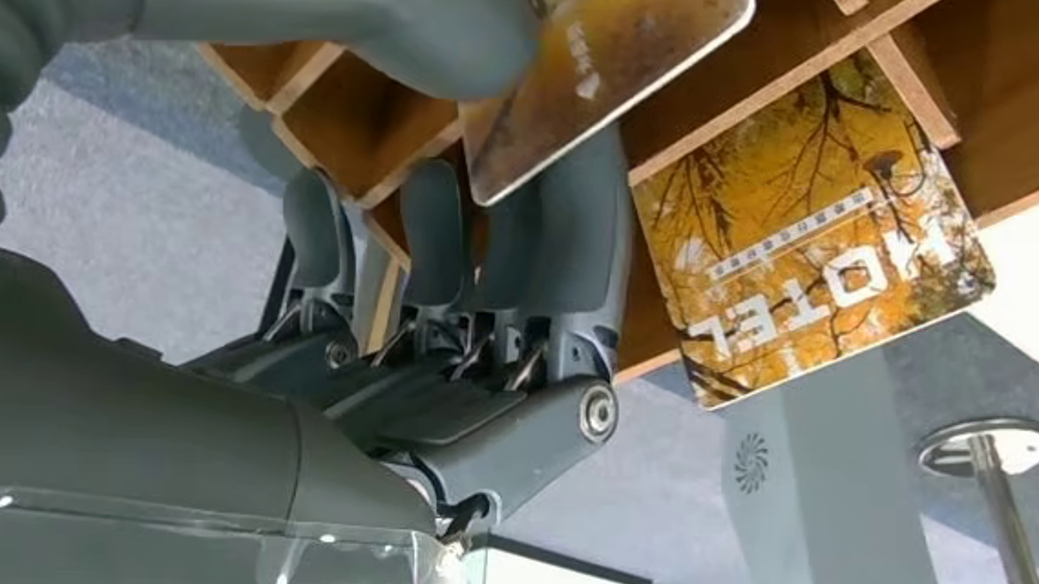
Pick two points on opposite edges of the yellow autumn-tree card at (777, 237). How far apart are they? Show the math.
Real size ≈ 5.3 cm
Endpoints: (661, 286), (945, 167)
Apparent size = √((945 − 661)² + (286 − 167)²) = 308 px
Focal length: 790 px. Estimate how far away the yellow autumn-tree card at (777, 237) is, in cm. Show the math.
Distance from the camera = focal length × real size ÷ apparent size = 790 × 5.3 ÷ 308 = 13.6 cm
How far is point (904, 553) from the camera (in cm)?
99.8
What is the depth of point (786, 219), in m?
0.141
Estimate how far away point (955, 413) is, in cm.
200.9
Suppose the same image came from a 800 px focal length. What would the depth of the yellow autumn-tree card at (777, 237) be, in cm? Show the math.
Distance from the camera = focal length × real size ÷ apparent size = 800 × 5.3 ÷ 308 = 13.8 cm
